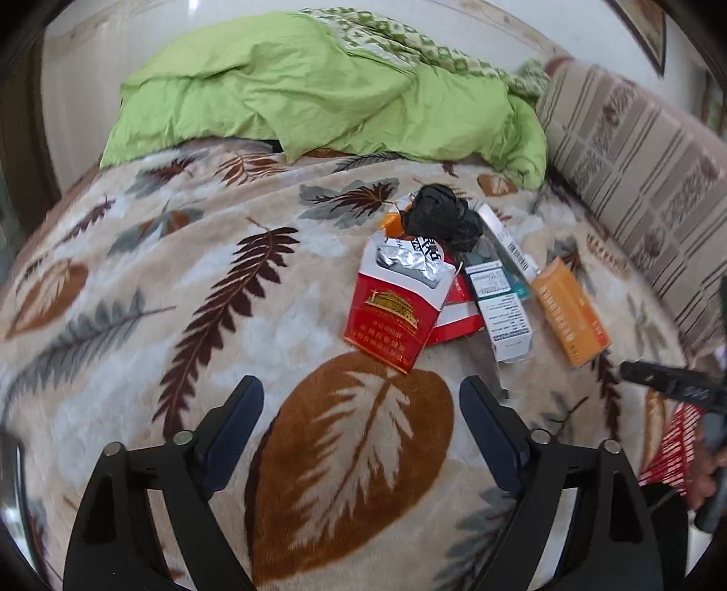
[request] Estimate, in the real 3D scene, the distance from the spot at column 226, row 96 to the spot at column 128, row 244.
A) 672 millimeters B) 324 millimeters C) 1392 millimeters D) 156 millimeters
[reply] B
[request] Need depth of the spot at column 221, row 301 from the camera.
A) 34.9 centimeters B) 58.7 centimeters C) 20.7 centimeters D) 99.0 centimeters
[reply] C
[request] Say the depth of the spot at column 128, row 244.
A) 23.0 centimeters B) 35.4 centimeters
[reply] A
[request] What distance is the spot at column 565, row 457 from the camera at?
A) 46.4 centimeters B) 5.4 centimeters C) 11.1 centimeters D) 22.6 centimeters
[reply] B
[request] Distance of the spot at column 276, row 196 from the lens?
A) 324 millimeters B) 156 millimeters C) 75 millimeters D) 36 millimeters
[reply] A
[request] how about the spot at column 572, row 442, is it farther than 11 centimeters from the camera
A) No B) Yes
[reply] B
